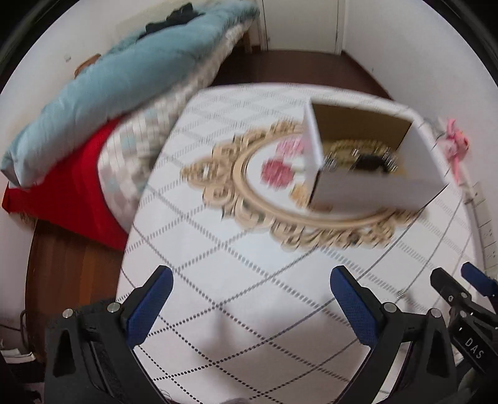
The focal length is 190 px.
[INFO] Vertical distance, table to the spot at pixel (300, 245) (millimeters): 0
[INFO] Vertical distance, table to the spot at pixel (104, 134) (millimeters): 54
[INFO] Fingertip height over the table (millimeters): 63
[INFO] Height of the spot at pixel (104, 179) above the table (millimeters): 15
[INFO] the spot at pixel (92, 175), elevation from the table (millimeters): 29
